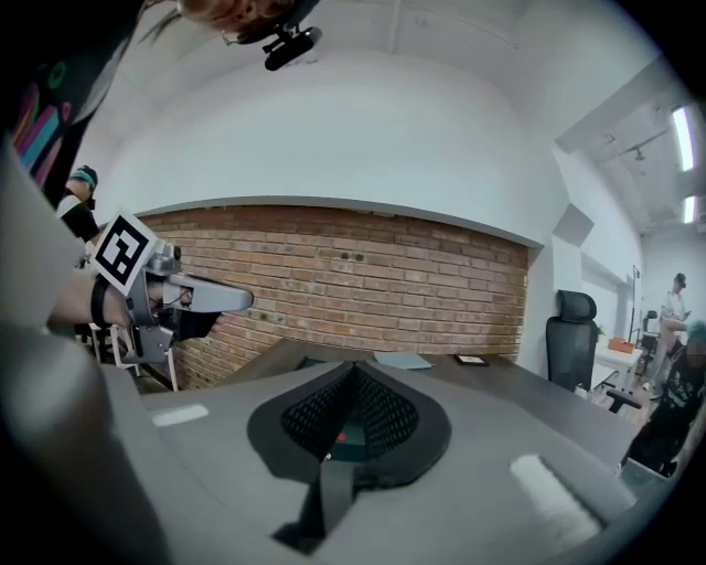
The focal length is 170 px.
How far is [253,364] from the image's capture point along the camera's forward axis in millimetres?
480

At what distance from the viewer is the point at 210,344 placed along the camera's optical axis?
0.783 meters

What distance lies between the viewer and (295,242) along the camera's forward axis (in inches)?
31.19

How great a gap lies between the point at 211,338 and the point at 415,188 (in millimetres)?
1358

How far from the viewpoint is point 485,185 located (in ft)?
2.072

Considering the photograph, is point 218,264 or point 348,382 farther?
point 218,264

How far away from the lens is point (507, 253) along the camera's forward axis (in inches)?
29.60

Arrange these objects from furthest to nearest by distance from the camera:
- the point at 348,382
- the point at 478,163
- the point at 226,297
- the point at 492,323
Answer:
1. the point at 492,323
2. the point at 478,163
3. the point at 226,297
4. the point at 348,382

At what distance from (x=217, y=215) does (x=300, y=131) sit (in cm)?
68.7

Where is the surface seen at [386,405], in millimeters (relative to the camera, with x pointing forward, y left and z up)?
(72, -16, -64)

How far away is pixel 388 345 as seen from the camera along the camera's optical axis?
764mm

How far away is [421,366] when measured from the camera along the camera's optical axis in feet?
1.999

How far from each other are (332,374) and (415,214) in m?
0.763

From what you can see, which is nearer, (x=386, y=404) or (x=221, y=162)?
(x=386, y=404)

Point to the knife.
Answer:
[341,438]

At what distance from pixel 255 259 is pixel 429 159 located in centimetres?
99.8

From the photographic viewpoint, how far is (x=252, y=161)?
0.674m

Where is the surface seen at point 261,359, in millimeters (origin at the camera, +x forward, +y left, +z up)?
(531, 344, -293)
